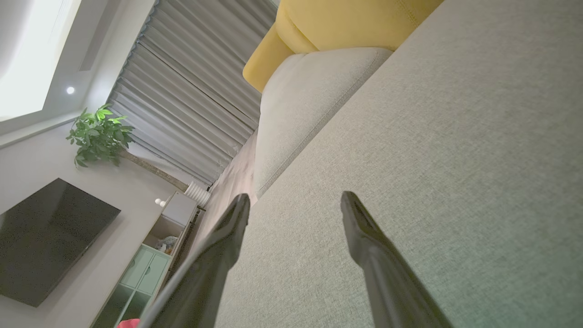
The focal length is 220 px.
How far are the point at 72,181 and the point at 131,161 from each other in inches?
34.93

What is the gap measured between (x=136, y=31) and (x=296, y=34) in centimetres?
284.5

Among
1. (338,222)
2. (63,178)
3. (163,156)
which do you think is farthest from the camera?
(163,156)

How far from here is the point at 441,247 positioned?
14.9cm

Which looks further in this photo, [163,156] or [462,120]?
[163,156]

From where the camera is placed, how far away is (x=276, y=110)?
1.028m

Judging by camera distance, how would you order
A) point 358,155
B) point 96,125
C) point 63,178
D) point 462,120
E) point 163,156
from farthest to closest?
point 163,156
point 96,125
point 63,178
point 358,155
point 462,120

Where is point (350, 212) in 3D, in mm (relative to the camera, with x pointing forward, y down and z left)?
(92, 13, -24)

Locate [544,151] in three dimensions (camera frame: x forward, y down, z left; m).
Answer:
(0.131, -0.019, -0.155)

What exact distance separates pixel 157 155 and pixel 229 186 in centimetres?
193.5

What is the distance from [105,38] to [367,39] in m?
3.938

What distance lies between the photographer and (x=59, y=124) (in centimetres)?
293.9

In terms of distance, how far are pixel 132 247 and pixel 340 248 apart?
304.1cm

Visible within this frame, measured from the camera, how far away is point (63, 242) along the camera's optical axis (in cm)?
199.4

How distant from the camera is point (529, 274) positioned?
0.363ft

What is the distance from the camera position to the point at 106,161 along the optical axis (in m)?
3.094

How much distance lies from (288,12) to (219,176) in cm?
320.7

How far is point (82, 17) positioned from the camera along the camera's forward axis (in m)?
2.396

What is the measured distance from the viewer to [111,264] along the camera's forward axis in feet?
7.391

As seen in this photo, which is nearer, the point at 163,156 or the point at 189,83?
the point at 189,83

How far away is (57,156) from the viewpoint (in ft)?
8.676

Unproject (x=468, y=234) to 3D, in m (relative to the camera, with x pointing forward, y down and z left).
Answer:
(0.141, 0.033, -0.113)

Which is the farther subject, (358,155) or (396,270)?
(358,155)
